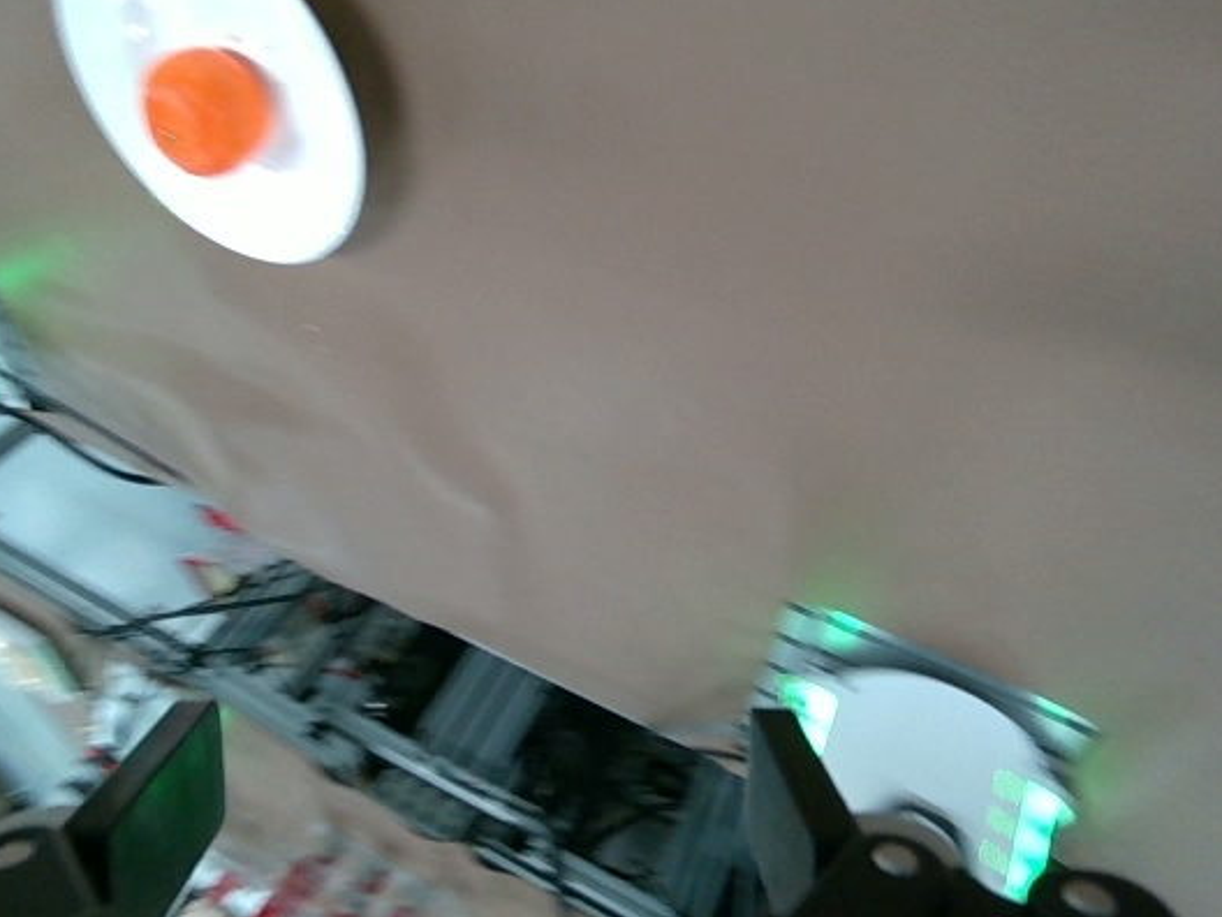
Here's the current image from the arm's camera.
What width must the gripper clear to close on the orange?
2.8 inches
